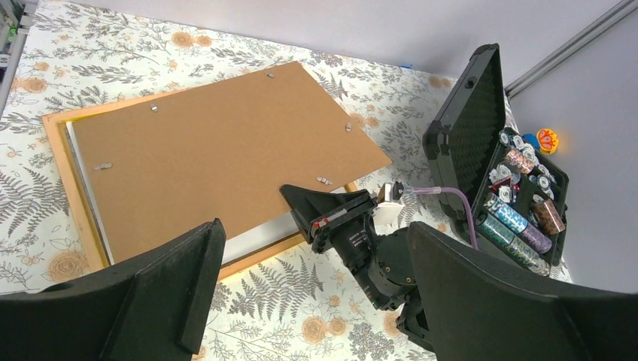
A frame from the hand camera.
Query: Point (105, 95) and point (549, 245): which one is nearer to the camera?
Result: point (105, 95)
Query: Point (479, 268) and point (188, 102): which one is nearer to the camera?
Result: point (479, 268)
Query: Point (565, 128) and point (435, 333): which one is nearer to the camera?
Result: point (435, 333)
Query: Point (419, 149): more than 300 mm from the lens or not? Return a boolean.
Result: true
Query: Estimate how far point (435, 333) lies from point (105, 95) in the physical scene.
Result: around 624 mm
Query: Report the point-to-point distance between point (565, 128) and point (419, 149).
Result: around 429 mm
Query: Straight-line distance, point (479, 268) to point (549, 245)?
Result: around 732 mm
